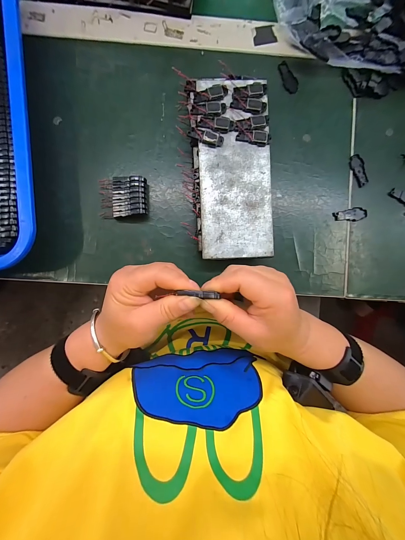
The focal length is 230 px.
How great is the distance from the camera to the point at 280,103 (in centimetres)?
28.3

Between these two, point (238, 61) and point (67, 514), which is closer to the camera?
point (67, 514)

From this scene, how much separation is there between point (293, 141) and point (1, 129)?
329 mm

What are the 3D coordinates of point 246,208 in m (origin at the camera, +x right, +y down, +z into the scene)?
(0.048, -0.068, 0.253)

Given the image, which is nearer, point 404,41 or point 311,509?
point 311,509

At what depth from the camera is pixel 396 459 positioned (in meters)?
0.19

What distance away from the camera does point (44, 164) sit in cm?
26.9

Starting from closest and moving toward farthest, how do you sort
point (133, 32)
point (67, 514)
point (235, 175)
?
point (67, 514) < point (235, 175) < point (133, 32)

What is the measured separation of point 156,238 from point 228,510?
0.24 metres

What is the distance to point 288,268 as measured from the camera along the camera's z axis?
28.7 centimetres

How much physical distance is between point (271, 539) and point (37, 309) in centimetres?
127.8

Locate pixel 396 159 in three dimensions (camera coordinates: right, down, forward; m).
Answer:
(0.247, -0.140, 0.290)

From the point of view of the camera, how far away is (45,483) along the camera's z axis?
0.15 meters

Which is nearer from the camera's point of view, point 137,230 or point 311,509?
point 311,509

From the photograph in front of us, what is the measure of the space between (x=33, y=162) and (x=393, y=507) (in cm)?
45.7

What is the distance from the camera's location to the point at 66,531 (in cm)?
13.6

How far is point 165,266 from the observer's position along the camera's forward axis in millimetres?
198

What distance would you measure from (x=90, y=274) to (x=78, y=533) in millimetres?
208

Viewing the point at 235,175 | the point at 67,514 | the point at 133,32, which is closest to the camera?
the point at 67,514

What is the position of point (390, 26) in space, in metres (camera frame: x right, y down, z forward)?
(0.230, -0.297, 0.279)

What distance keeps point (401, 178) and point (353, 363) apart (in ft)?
0.78

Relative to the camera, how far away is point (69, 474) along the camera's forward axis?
15.9 cm

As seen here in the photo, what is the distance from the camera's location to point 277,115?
283 millimetres
